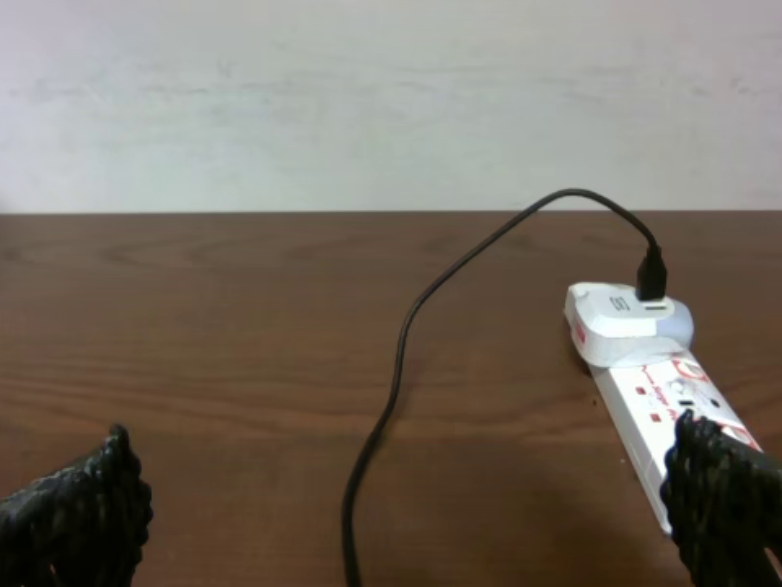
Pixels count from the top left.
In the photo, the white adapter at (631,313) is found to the right of the gripper.
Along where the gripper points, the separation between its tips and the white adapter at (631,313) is 218 millimetres.
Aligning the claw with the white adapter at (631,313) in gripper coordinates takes 144 millimetres right and 76 millimetres down.
